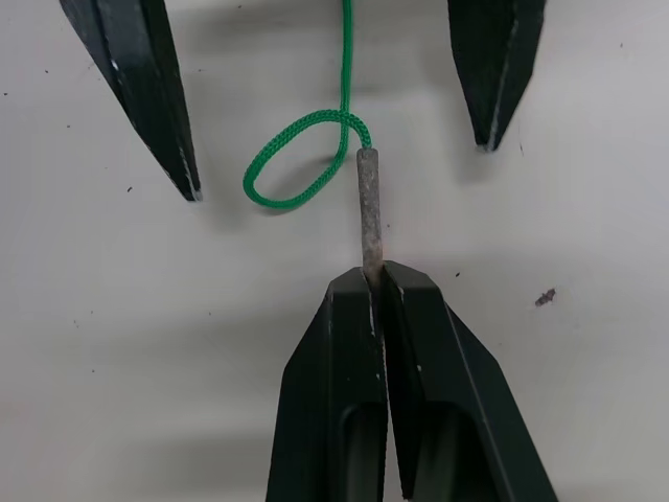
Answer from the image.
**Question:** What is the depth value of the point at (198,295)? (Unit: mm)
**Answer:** Roughly 114 mm.

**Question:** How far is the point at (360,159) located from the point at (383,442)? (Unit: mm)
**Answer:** 77 mm or so.

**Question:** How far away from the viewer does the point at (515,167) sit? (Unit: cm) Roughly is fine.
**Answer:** 12 cm, roughly.

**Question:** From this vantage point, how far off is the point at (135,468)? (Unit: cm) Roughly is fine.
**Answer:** Roughly 11 cm from the viewpoint.

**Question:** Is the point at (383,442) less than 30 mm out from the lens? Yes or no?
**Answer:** no

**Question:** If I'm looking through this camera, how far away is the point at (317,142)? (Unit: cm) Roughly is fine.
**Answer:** 12 cm from the camera.

